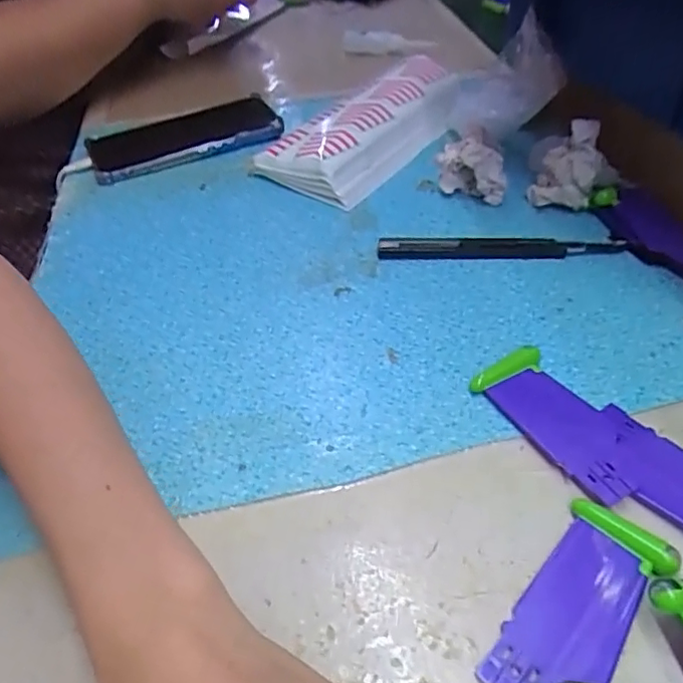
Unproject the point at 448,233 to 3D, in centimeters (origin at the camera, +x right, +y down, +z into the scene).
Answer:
(7.3, -7.4, 39.7)

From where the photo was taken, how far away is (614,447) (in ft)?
0.900

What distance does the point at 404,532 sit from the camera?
257mm

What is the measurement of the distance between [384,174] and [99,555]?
36.4cm

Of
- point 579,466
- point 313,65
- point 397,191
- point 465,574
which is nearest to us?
point 465,574

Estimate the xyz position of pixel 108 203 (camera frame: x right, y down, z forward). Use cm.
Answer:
(-18.5, -11.0, 46.2)

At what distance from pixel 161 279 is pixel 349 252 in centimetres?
12.9

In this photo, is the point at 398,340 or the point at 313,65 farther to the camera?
the point at 313,65

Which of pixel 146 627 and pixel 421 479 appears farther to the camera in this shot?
pixel 421 479

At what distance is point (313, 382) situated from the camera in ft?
1.050

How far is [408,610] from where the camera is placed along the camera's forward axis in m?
0.235

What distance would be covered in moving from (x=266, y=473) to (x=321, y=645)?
3.21 inches

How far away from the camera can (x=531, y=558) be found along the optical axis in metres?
0.245

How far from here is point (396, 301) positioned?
36.2 cm

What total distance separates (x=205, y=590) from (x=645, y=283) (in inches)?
12.24

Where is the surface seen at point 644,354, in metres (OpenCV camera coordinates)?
(0.167, 0.007, 0.319)

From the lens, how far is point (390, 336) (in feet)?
1.121

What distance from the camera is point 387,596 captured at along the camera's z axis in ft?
0.785

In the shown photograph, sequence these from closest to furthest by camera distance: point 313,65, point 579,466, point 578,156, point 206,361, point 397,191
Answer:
point 579,466 → point 206,361 → point 578,156 → point 397,191 → point 313,65

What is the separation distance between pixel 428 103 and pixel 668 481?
377mm

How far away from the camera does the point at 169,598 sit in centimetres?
20.6

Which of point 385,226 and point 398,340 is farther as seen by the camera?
point 385,226

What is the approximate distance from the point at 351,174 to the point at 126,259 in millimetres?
176
